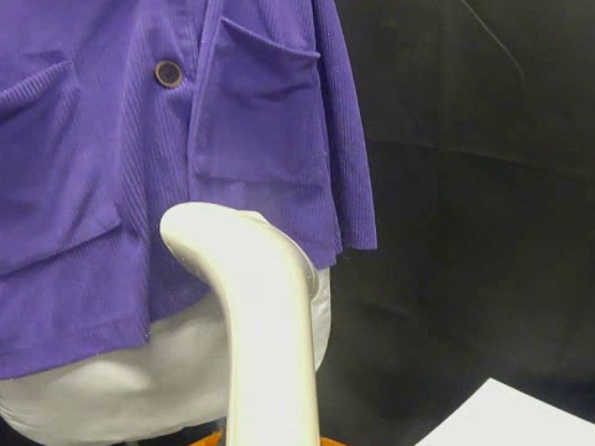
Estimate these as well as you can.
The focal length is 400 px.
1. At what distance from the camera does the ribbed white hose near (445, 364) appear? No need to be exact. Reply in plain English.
I'd need a view that shows the ribbed white hose, and this one doesn't.
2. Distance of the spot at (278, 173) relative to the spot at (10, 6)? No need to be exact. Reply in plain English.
distance from the spot at (10, 6) to the spot at (278, 173) is roughly 25 cm
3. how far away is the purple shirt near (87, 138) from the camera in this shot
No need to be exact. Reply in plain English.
The depth of the purple shirt near (87, 138) is 23 cm.
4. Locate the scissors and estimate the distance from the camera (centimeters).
I don't see the scissors anywhere in the frame.
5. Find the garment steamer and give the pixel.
(266, 398)
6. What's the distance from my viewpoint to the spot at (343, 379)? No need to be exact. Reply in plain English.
The distance between the lens and the spot at (343, 379) is 92 cm.
